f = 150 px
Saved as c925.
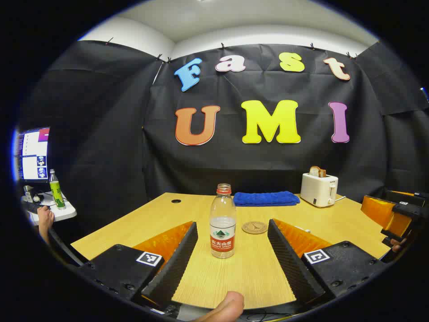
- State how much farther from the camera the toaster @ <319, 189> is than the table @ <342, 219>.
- With the table @ <342, 219> set to zero depth, the toaster @ <319, 189> sits at 167 mm.
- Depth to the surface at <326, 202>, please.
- The distance between the camera and the surface at <326, 202> comes out to 485 mm.
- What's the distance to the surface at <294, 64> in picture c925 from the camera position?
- The distance between the camera and the surface at <294, 64> in picture c925 comes out to 694 mm.
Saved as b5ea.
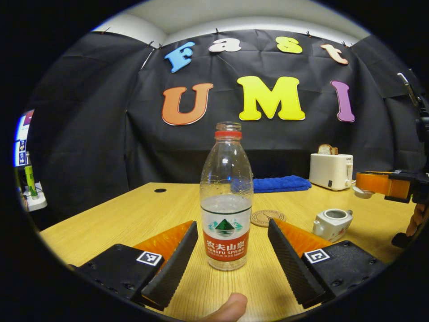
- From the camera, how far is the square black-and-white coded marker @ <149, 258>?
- The depth of the square black-and-white coded marker @ <149, 258> is 65 mm.
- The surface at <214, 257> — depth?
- In this image, the depth of the surface at <214, 257> is roughly 143 mm.
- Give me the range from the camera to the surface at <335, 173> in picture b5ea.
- Along the camera's viewing axis, the surface at <335, 173> in picture b5ea is 405 mm out.
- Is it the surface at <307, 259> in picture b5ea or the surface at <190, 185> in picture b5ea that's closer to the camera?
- Between the surface at <307, 259> in picture b5ea and the surface at <190, 185> in picture b5ea, the one closer to the camera is the surface at <307, 259> in picture b5ea.
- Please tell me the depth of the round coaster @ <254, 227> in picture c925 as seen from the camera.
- The depth of the round coaster @ <254, 227> in picture c925 is 425 mm.
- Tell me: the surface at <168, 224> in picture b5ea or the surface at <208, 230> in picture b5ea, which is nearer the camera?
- The surface at <168, 224> in picture b5ea and the surface at <208, 230> in picture b5ea differ in depth, and the closer of them is the surface at <208, 230> in picture b5ea.
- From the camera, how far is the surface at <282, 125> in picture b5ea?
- The camera sees the surface at <282, 125> in picture b5ea at a depth of 626 mm.
